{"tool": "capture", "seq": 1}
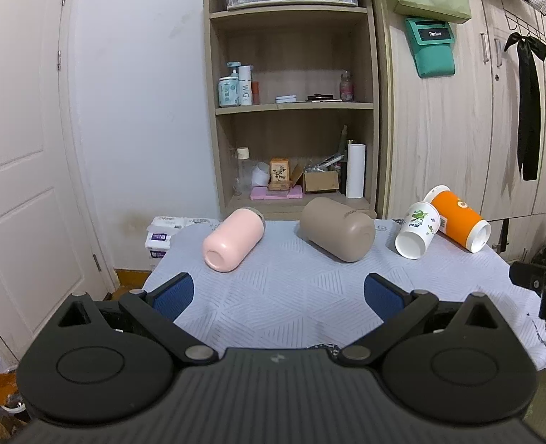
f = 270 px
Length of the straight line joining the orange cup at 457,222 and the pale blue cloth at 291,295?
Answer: approximately 0.319 metres
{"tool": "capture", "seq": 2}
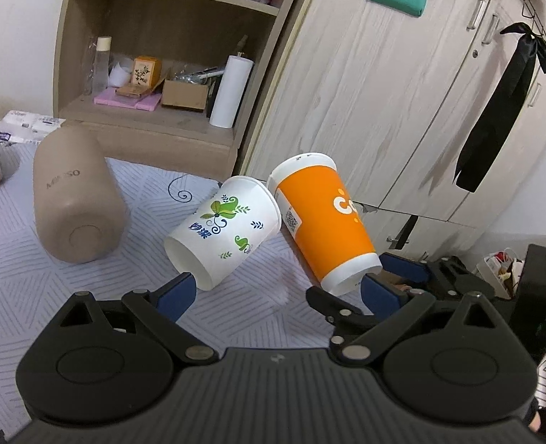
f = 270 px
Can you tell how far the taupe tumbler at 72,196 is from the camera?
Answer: approximately 0.138 metres
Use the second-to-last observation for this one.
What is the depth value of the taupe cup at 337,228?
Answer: approximately 0.369 metres
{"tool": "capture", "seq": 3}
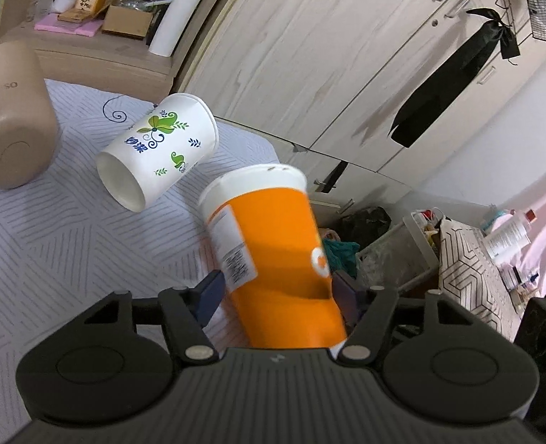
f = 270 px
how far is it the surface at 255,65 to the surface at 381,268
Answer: approximately 0.771 metres
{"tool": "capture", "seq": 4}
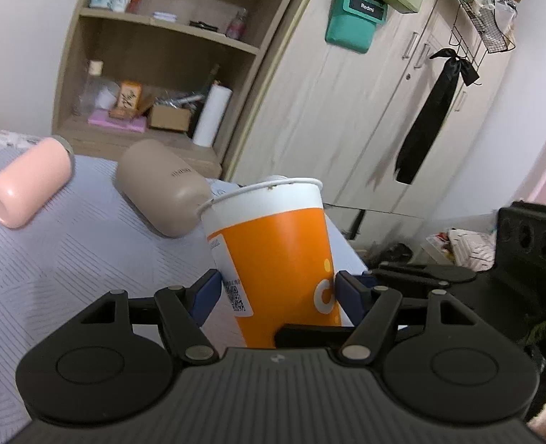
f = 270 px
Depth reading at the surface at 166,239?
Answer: approximately 0.274 metres
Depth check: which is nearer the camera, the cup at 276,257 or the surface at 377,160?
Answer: the cup at 276,257
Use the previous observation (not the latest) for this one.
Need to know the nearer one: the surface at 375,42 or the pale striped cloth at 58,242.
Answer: the pale striped cloth at 58,242
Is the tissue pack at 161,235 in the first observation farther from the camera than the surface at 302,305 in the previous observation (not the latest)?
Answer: yes
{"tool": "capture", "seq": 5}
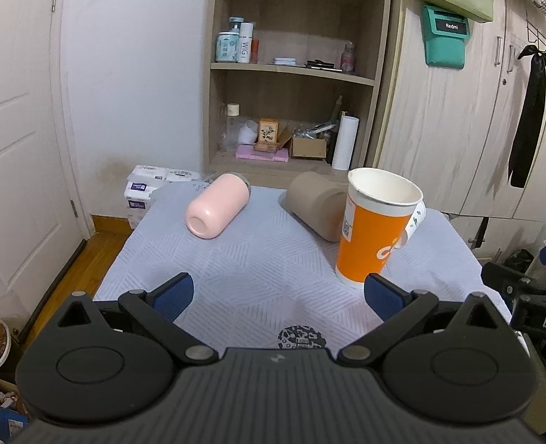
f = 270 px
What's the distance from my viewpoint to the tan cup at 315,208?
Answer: approximately 0.380 metres
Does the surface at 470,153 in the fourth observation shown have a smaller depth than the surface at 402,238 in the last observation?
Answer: no
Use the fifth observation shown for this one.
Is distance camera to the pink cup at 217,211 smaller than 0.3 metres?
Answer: no
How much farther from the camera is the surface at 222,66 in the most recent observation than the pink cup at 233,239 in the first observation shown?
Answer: 0.256 metres
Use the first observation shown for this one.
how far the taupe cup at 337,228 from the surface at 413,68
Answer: approximately 0.553 metres
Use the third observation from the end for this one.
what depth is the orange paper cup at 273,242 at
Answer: approximately 0.153 metres
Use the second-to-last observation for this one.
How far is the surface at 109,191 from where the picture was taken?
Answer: approximately 0.288 metres
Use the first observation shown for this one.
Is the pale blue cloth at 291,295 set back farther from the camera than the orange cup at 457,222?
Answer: no
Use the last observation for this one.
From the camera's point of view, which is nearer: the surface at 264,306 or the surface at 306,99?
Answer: the surface at 264,306
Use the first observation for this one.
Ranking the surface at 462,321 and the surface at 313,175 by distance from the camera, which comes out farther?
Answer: the surface at 313,175
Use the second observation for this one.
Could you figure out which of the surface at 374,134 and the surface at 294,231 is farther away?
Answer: the surface at 374,134
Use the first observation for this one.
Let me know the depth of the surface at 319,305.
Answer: approximately 0.308 metres
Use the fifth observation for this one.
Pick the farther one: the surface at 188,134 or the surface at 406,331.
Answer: the surface at 188,134
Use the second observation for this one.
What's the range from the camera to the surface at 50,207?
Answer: approximately 0.130 metres
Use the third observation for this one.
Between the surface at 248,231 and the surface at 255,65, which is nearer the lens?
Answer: the surface at 248,231
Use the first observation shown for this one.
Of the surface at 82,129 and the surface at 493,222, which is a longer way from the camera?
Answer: the surface at 82,129
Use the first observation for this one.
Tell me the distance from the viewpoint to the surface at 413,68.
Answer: approximately 0.565 metres
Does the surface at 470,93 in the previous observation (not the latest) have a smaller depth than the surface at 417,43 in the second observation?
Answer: no
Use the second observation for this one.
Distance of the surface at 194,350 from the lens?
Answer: approximately 0.062 metres
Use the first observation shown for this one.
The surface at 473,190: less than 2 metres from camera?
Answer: yes
